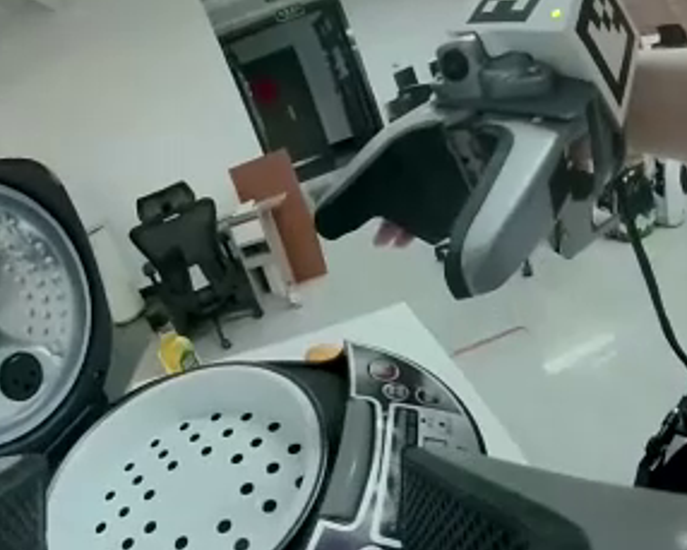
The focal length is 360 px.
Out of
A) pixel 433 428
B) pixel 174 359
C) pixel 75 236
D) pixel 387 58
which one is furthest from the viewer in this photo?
pixel 387 58

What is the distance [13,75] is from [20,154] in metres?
0.626

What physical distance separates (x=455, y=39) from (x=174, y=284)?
6.918 ft

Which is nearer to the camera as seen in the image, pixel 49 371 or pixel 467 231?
pixel 467 231

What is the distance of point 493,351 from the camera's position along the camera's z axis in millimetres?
1647

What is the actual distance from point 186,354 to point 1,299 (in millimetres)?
320

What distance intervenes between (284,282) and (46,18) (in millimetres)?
2631

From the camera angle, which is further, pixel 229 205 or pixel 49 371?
pixel 229 205

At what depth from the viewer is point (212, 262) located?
2073mm

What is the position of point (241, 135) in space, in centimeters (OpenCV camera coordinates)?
(-68.5, -101.1, 243.0)

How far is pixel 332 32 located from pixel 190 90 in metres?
3.574

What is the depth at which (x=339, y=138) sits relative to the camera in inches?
216.32

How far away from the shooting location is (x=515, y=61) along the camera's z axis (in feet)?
0.579

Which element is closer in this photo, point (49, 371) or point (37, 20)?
point (49, 371)

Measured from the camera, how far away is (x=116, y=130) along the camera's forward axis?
83.50 inches

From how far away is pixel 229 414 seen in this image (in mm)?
326

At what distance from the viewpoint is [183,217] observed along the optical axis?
5.960ft

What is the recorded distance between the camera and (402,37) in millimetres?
4518

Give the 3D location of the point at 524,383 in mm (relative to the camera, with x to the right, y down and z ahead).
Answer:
(738, 417, 1447)

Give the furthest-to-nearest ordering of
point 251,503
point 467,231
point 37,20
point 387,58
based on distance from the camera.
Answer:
point 387,58, point 37,20, point 251,503, point 467,231

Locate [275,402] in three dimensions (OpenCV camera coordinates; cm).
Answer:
(-5.6, 11.2, 30.5)

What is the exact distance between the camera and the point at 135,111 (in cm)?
212.5

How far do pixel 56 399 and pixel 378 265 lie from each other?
2541 millimetres
